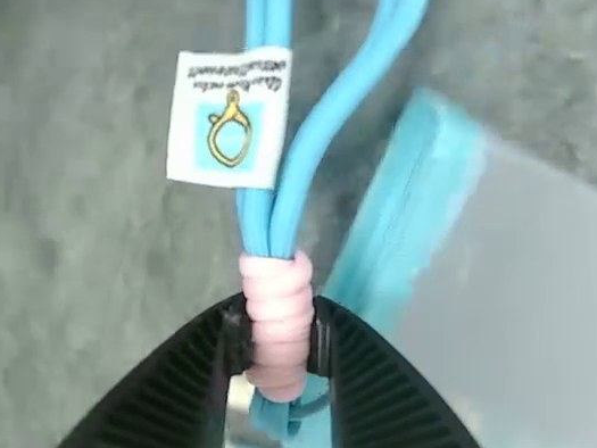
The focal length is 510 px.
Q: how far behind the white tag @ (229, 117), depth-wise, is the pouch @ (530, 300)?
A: 7.8cm
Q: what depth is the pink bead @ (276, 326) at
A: 11.8cm
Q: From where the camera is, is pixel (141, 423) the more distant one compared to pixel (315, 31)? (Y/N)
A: N
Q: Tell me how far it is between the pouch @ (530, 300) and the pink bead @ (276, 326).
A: 11.8cm
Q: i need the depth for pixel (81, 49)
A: 14.7cm
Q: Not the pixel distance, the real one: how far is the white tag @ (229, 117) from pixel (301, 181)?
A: 2.1cm
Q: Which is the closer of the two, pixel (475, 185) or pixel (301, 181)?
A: Pixel (301, 181)
